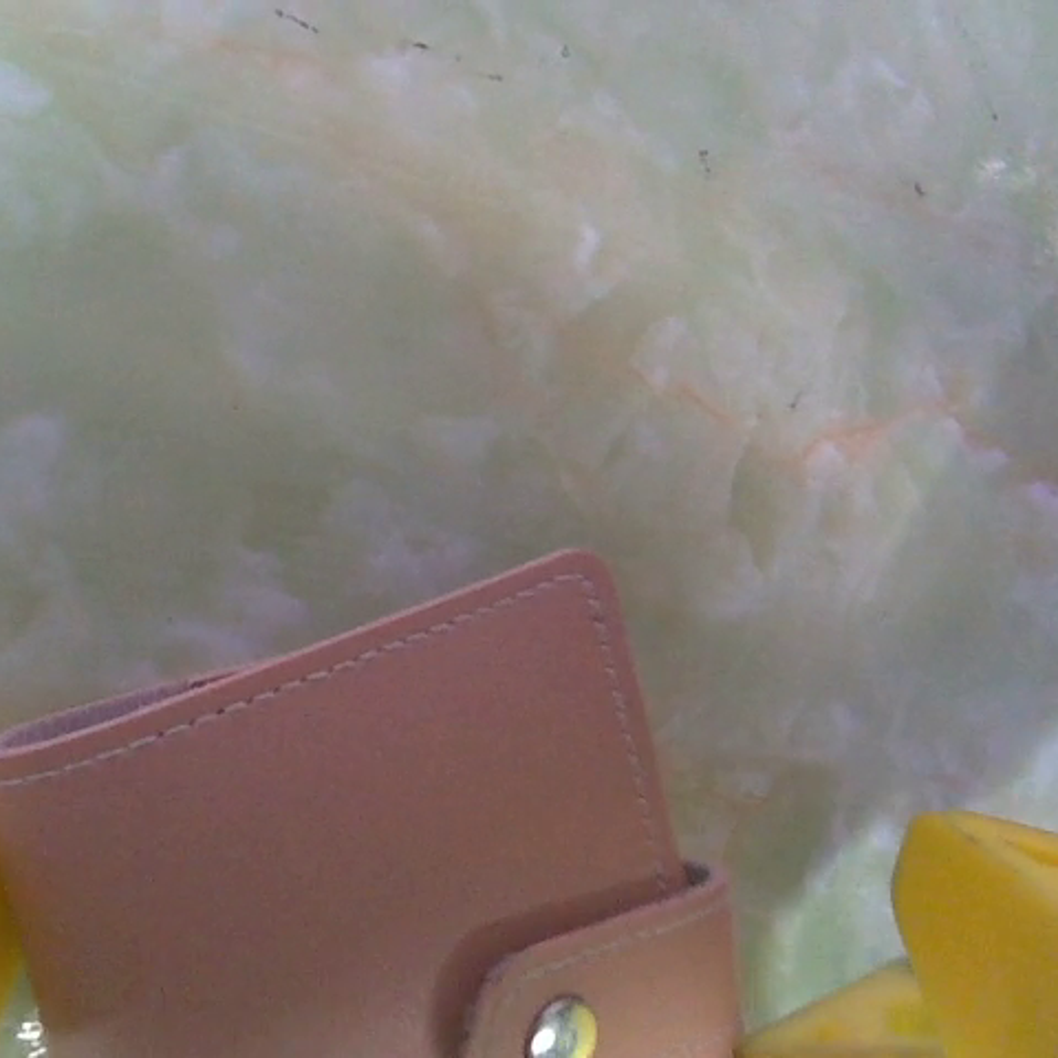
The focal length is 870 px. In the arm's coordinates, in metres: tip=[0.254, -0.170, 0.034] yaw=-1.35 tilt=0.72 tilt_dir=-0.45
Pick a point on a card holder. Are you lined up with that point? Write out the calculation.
Card holder: pixel (389, 838)
Going straight down, the gripper lands at: (447, 790)
Gap right in the picture ≈ -0.007 m
Gap up in the picture ≈ -0.005 m
Picture right, in the arm's axes = (cos(yaw), sin(yaw)) = (cos(-1.35), sin(-1.35)) = (0.219, -0.976)
Picture up, in the arm's axes = (-sin(yaw), cos(yaw)) = (0.976, 0.219)
Move = gap right · picture right + gap up · picture up = -0.007 · (0.219, -0.976) + (-0.005) · (0.976, 0.219) = (-0.006, 0.006) m
Target = tip + move = (0.254, -0.170) + (-0.006, 0.006) = (0.248, -0.164) m
Distance to move = √((-0.006)² + 0.006²) = 0.008 m
Lined up (within 0.02 m)? 0.008 < 0.02, so yes
